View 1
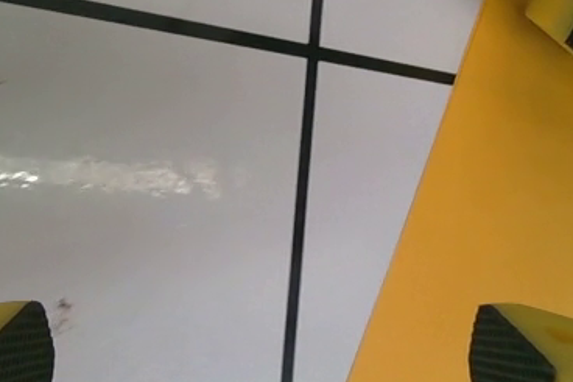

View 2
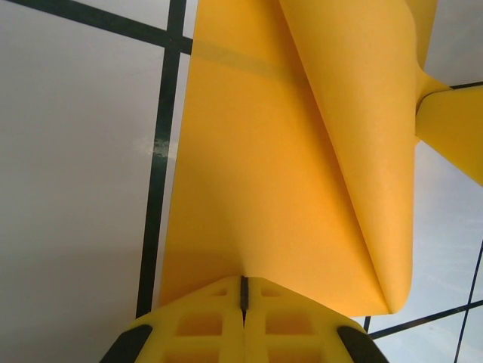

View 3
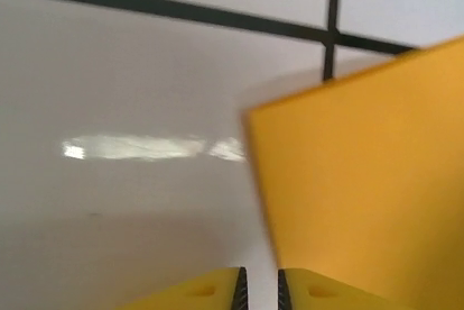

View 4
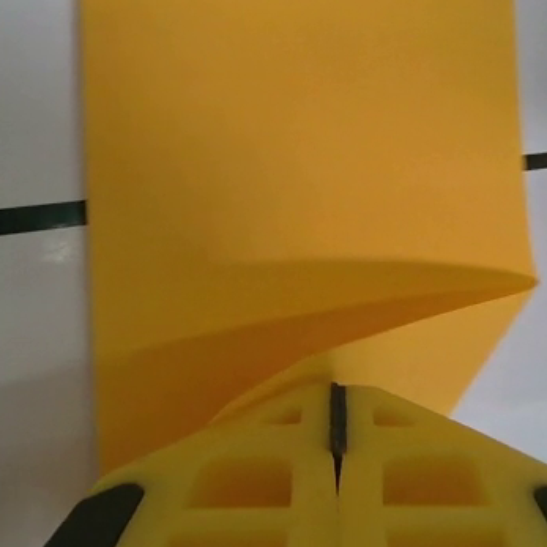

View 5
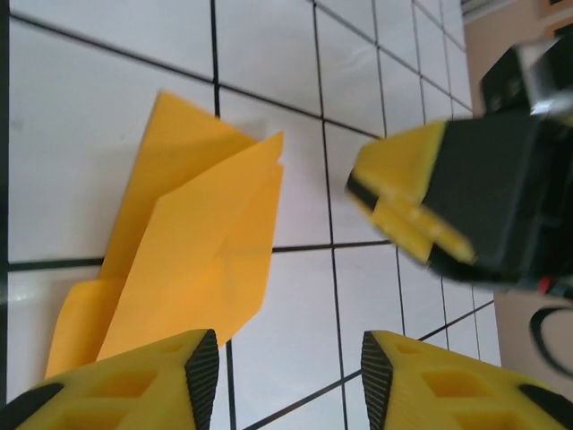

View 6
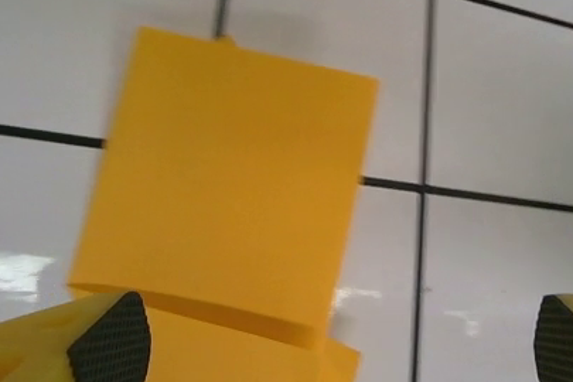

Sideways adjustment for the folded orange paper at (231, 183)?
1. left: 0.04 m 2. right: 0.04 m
1. left: 0.04 m

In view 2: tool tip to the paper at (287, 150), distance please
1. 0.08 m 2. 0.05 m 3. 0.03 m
2. 0.05 m

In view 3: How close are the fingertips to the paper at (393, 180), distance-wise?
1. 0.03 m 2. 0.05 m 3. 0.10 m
2. 0.05 m

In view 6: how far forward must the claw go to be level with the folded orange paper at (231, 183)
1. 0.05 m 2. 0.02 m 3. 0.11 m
3. 0.11 m

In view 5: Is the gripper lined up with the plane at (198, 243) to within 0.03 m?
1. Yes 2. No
2. No

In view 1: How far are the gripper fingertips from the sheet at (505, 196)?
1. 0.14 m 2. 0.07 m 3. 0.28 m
1. 0.14 m

